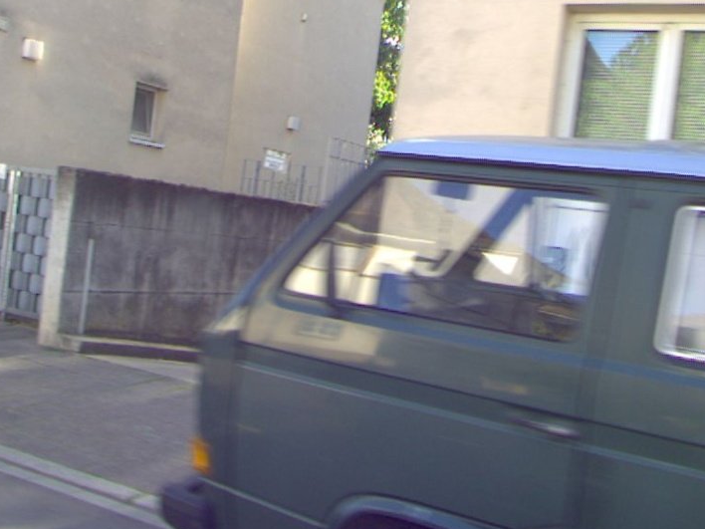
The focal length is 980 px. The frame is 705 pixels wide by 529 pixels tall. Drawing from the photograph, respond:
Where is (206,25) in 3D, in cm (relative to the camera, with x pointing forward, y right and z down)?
(1493, -226, -354)

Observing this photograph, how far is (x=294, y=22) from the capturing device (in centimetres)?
1816

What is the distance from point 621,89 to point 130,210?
4.93 m

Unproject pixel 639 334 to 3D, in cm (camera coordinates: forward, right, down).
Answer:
(270, 78, 18)

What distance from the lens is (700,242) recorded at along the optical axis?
2799 mm

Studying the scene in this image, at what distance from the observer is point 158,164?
1438 centimetres

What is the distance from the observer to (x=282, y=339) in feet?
10.6

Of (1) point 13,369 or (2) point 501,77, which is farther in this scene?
(1) point 13,369

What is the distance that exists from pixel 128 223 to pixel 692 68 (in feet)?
17.8

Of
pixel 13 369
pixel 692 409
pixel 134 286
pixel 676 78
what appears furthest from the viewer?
pixel 134 286

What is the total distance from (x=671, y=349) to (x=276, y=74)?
1577 cm

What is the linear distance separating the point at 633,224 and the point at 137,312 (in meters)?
7.63

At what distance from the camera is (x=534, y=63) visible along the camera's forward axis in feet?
21.7

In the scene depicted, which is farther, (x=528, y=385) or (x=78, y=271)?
(x=78, y=271)

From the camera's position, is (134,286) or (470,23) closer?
(470,23)

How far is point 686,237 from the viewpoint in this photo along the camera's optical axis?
272 centimetres

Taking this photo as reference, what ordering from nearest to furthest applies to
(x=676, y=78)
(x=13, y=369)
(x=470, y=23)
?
(x=676, y=78)
(x=470, y=23)
(x=13, y=369)

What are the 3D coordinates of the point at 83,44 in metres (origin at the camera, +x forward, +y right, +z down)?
(12.76, -3.57, -2.79)

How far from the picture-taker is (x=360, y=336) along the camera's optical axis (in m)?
3.07

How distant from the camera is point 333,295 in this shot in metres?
2.93

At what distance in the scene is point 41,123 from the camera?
40.4 feet

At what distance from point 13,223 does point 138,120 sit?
439 cm

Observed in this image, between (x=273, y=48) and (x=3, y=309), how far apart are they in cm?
885
